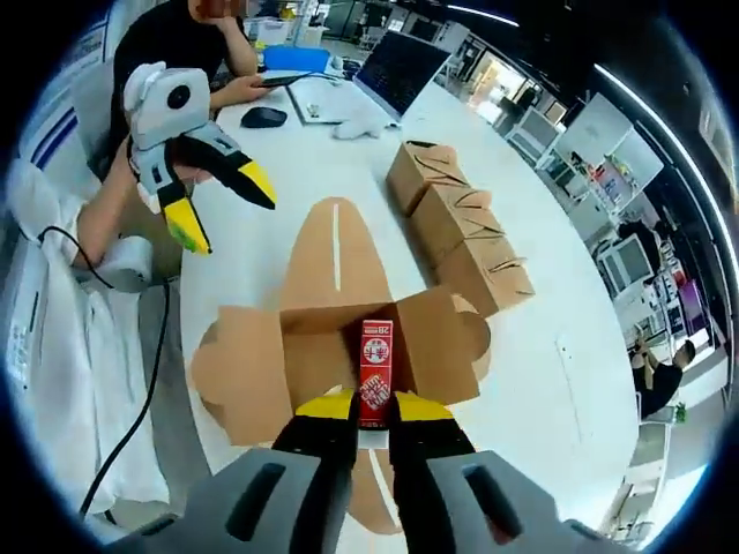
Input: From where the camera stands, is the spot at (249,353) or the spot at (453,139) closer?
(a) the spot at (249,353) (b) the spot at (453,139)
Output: (a)
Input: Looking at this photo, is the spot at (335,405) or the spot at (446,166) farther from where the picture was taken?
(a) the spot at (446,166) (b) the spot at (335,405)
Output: (a)
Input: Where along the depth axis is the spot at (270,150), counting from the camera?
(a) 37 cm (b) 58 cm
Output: (a)
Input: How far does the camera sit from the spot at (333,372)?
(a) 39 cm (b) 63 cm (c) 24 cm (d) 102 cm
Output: (c)
